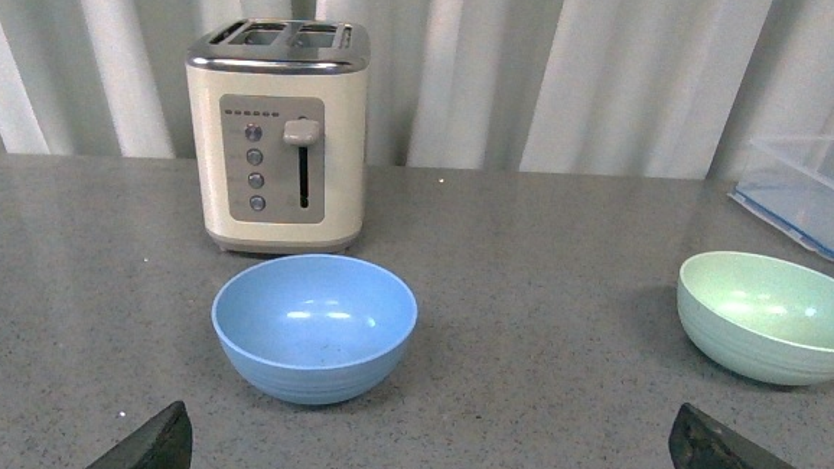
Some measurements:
Sideways bump of the toaster with the gripper: leading edge is right or left, camera view?
A: right
B: left

B

Which side of the gripper, right or left, faces toward the toaster in the camera image?
A: right
B: left

B

